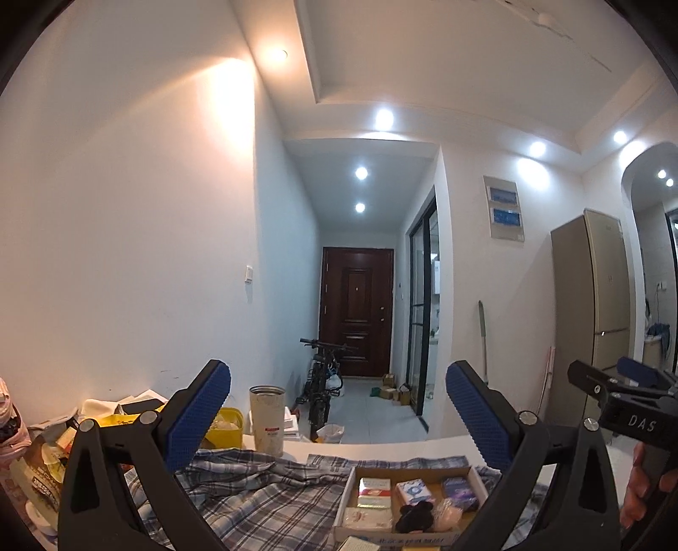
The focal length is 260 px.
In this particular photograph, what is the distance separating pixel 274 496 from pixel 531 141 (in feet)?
8.398

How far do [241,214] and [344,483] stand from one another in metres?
1.275

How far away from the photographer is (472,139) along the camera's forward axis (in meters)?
1.660

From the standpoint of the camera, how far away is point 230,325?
1.215m

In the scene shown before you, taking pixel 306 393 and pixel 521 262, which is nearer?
pixel 521 262

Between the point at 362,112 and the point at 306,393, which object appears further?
the point at 306,393

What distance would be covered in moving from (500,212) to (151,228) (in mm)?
2037

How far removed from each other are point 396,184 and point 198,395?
2793 mm

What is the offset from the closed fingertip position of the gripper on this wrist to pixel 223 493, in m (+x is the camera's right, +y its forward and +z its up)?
(-0.193, 0.169, -0.314)

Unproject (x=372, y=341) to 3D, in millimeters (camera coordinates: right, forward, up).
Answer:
(548, 4166, -903)

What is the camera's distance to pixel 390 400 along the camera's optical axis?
3.017 metres

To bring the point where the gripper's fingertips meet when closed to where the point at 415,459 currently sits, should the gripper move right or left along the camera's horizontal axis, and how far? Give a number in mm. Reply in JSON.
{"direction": "right", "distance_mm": 173}

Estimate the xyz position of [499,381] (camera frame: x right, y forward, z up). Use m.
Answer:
(1.097, 1.448, -0.650)

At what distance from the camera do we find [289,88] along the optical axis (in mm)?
1316

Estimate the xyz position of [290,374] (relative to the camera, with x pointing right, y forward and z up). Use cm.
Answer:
(-47.6, 244.8, -88.0)

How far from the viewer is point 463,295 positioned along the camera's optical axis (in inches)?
61.21

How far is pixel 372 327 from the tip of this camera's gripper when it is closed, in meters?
4.156

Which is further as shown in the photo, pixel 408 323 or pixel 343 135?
pixel 408 323

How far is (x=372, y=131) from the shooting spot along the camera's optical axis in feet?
5.756

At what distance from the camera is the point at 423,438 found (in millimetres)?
1905

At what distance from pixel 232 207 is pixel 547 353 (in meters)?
2.293

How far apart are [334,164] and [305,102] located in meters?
0.839

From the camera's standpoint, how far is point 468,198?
163.2 cm

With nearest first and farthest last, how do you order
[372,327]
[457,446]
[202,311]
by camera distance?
[457,446]
[202,311]
[372,327]

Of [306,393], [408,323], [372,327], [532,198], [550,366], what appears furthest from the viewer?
[372,327]

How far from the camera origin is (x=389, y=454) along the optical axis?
529mm

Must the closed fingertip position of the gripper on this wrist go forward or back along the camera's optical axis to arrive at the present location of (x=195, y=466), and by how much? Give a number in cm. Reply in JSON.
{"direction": "forward", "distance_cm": 16.4}
